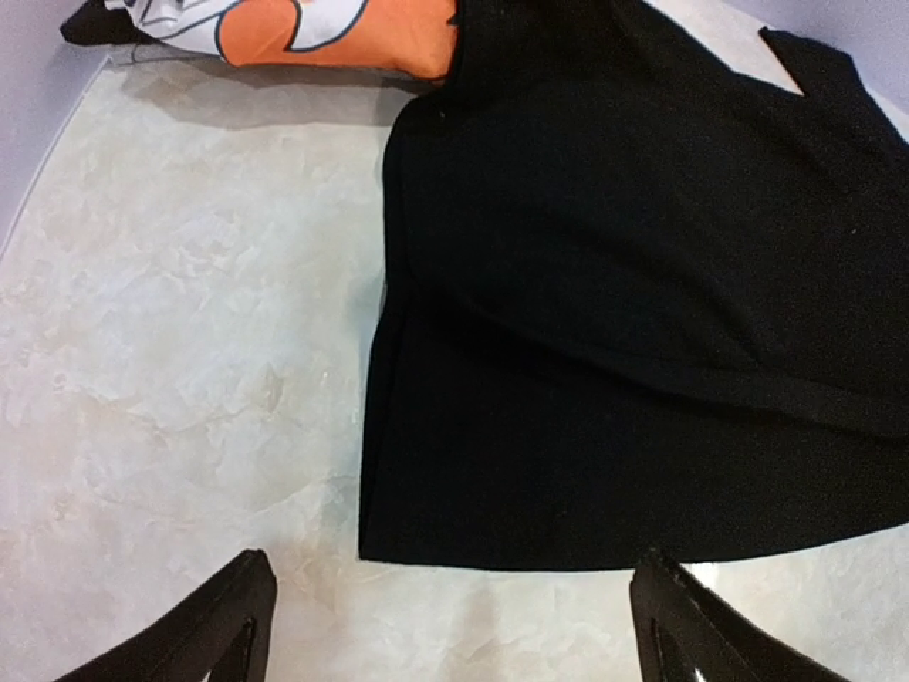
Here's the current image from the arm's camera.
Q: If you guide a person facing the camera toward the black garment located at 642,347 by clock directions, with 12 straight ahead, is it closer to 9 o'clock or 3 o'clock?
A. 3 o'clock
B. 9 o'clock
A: B
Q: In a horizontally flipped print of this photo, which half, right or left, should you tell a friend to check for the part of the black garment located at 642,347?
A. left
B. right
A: A
